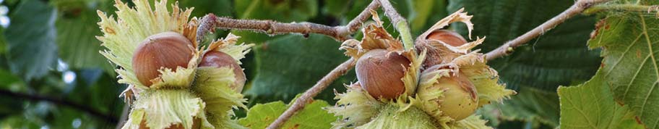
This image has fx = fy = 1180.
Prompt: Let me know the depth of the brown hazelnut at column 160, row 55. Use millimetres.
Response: 331 mm

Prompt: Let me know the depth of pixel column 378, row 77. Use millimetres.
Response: 331 mm

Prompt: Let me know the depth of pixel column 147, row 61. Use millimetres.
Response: 331 mm

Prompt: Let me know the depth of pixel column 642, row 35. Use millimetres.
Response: 438 mm

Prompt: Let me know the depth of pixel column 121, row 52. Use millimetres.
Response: 339 mm

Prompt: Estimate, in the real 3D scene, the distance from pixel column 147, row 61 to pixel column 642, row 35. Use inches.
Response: 7.8 in

